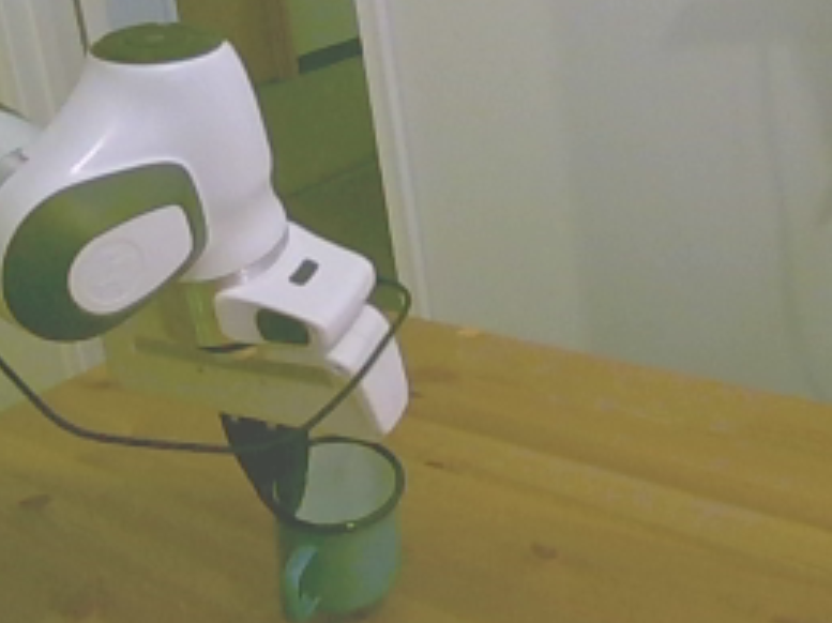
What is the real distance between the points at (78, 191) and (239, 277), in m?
0.121
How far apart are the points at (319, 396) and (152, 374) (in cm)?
12.1
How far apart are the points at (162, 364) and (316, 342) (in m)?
0.139
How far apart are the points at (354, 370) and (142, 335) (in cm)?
15.4
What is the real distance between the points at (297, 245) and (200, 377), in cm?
11.3
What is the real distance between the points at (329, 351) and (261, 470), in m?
0.152
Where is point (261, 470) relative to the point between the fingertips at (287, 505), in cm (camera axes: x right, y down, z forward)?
-1.3, -3.1, -2.8
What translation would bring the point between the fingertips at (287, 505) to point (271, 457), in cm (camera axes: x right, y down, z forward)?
-0.5, -4.1, -3.9
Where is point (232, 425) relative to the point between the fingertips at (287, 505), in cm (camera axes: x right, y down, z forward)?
-2.9, -6.2, -4.1
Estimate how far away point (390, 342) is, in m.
0.738
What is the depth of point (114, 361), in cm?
80.1
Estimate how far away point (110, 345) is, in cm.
79.3
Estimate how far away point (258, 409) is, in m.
0.770
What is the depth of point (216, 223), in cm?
68.0
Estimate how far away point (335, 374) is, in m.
0.725
